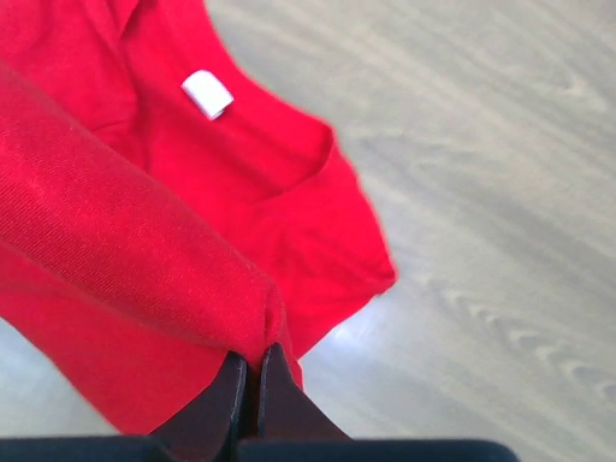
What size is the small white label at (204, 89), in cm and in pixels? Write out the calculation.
True size ≈ 2.6 cm
Endpoints: (191, 76), (223, 108)
Apparent size = √((223 − 191)² + (108 − 76)²) = 45 px
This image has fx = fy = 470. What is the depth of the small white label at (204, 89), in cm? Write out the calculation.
Distance from the camera = focal length × true size / apparent size = 470 × 2.6 / 45 = 27.2 cm
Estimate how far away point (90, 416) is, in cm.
27.9
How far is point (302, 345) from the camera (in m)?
0.286
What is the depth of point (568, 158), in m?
0.309
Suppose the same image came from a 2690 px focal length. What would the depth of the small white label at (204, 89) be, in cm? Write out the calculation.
Distance from the camera = focal length × true size / apparent size = 2690 × 2.6 / 45 = 155.4 cm
